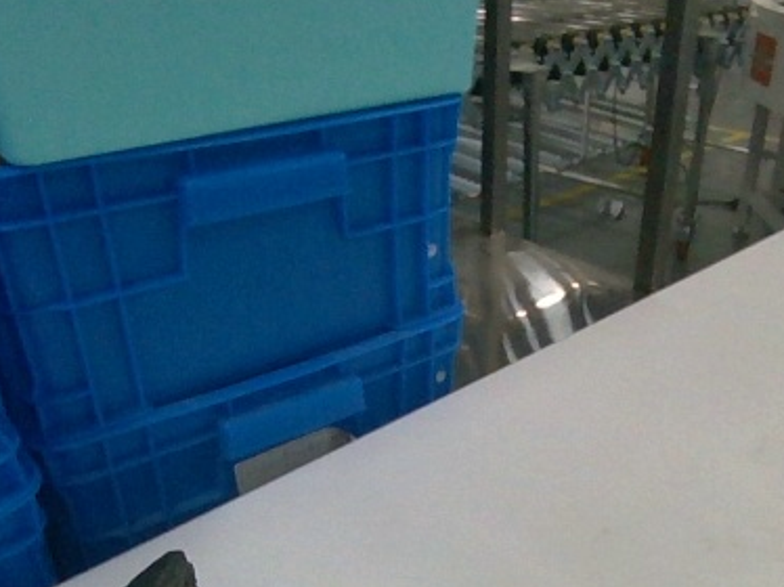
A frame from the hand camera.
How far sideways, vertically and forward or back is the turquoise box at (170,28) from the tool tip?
0.164 m left, then 0.013 m up, then 0.388 m forward
